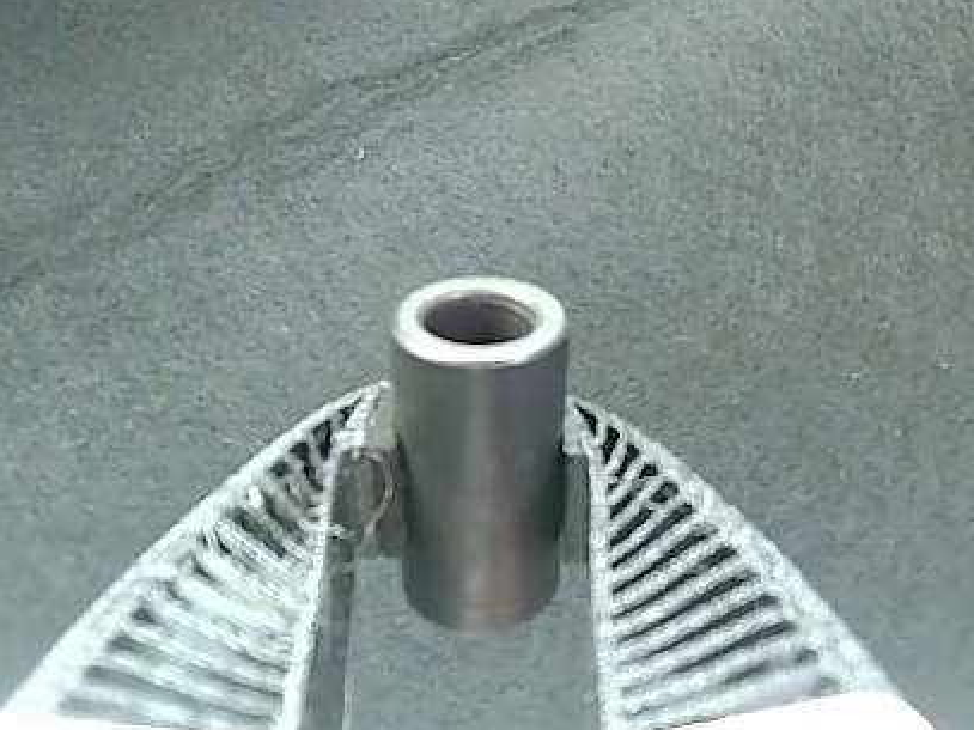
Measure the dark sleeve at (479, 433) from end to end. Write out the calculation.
Actual size ≈ 4.1 cm
Edges: (479, 276), (479, 630)
Apparent size = 630 − 276 = 354 px
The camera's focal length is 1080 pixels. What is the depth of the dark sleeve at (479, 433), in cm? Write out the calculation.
Depth = focal length × actual size ÷ apparent size = 1080 × 4.1 ÷ 354 = 12.5 cm
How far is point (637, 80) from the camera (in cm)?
27.0
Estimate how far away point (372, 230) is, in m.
0.235
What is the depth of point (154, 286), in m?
0.221
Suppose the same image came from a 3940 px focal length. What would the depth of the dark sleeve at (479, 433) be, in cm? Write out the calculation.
Depth = focal length × actual size ÷ apparent size = 3940 × 4.1 ÷ 354 = 45.6 cm
